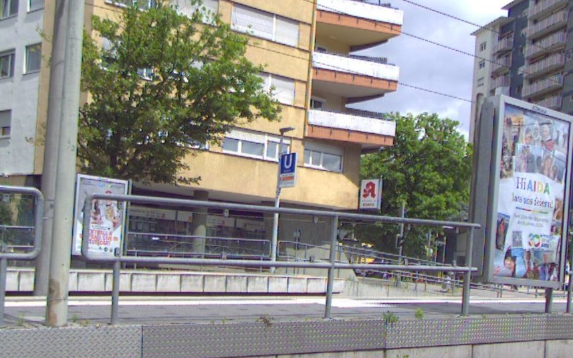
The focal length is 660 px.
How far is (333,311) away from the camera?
5.99 metres

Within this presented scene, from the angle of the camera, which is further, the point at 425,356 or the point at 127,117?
the point at 127,117

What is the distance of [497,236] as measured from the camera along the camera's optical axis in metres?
7.11

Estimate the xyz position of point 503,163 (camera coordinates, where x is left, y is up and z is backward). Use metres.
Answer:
(-2.25, 0.13, -7.25)

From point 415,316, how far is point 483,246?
1.28 m

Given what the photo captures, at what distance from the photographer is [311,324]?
5.46 meters

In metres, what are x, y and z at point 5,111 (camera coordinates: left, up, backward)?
(13.34, 3.12, -30.58)

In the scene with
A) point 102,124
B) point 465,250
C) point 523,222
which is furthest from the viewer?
point 102,124

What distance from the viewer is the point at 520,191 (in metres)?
7.37

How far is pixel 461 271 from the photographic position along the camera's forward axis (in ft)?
22.0

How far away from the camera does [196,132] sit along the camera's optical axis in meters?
26.3

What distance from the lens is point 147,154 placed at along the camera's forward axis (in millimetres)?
23801

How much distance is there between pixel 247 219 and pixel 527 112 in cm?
2949

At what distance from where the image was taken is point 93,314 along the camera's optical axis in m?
4.98

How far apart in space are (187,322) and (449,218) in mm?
3106

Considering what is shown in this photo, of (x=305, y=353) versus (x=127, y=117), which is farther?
(x=127, y=117)

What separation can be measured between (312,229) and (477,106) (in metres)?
28.3

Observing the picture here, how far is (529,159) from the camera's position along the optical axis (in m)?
7.52

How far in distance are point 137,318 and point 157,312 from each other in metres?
0.51

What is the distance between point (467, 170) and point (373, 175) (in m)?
27.9

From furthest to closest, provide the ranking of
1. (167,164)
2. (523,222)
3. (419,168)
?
(419,168), (167,164), (523,222)

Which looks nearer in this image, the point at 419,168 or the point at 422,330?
the point at 422,330

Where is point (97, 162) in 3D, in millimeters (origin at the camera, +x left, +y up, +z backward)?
(7282, 629, -24909)
